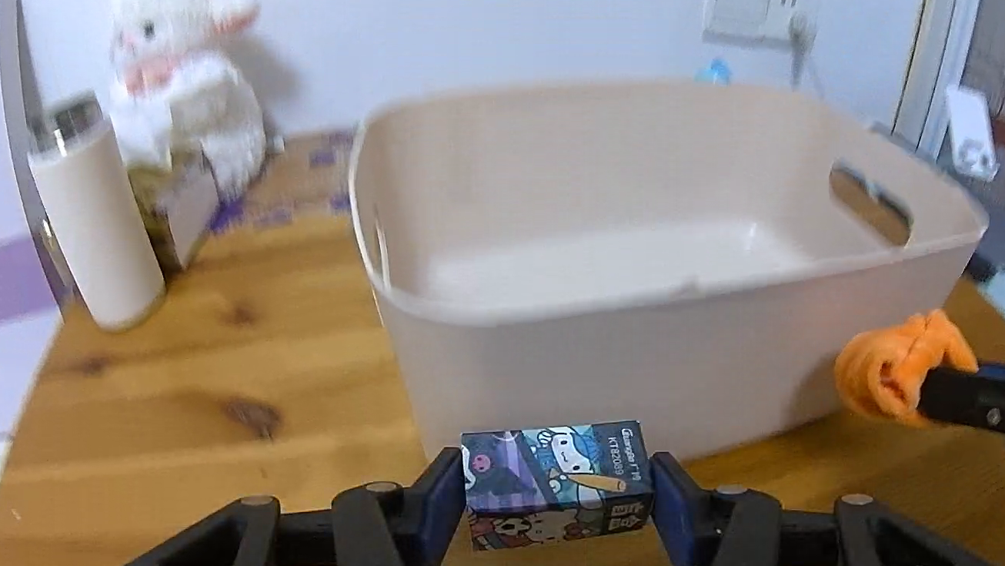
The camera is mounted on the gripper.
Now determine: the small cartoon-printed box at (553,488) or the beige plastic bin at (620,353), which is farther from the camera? the beige plastic bin
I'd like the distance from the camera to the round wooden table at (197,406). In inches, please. 10.7 inches
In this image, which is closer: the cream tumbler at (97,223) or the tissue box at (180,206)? the cream tumbler
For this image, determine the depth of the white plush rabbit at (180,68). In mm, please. 371 millimetres
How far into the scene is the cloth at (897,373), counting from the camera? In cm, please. 16.5 centimetres
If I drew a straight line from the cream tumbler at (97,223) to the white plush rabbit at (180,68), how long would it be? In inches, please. 7.2 inches
